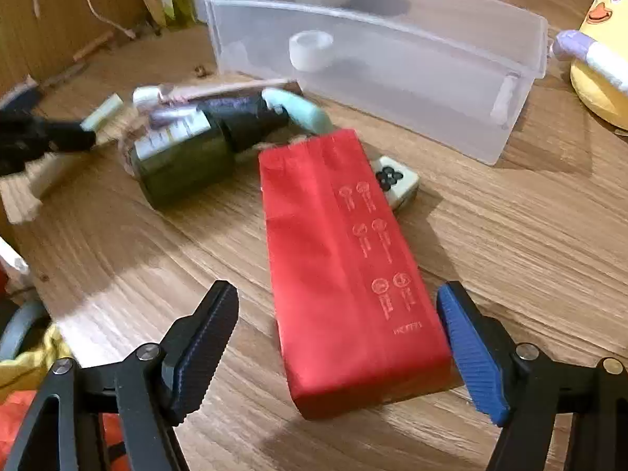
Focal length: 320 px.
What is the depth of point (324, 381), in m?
0.09
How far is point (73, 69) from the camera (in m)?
0.34
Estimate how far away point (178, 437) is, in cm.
9.5
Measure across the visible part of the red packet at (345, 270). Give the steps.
Actual size ≈ 5.2 cm
Edge pixels: (273, 288), (411, 255)
Size in the image = √((411 - 273)² + (288 - 255)²) = 142 px
